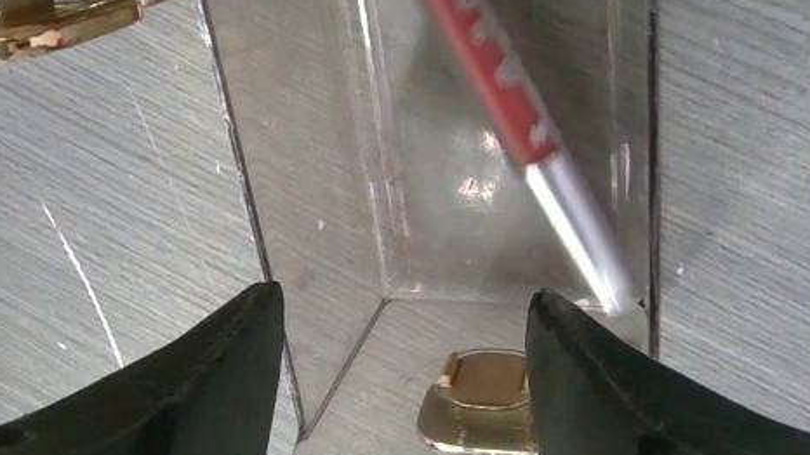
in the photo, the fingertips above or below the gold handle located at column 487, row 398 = Above.
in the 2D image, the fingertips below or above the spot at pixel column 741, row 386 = Above.
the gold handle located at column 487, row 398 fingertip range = 5 cm.
